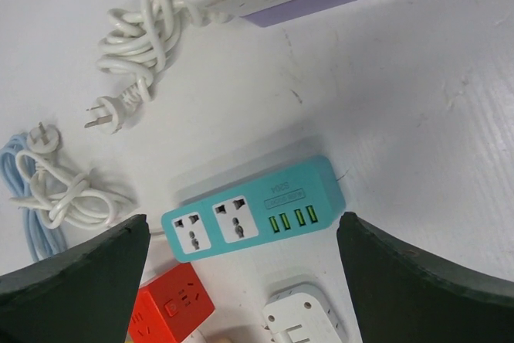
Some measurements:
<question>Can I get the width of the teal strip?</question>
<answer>4.9 cm</answer>
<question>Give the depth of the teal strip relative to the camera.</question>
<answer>25.2 cm</answer>
